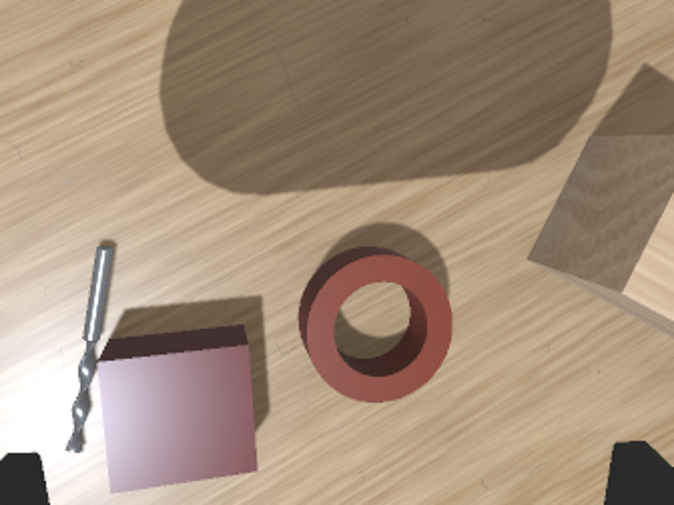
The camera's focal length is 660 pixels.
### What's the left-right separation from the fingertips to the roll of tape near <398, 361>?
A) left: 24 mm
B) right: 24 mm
B

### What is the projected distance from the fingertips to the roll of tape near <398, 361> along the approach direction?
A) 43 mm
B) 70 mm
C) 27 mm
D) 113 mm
D

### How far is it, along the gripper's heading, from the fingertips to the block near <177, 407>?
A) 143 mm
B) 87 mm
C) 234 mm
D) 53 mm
B

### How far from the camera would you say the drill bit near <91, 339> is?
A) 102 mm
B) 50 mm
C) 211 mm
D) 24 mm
C

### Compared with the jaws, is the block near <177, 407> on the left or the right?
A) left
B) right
A

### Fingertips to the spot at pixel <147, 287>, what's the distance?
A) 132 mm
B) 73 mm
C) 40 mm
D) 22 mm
A

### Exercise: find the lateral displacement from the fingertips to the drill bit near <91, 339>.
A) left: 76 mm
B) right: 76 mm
A

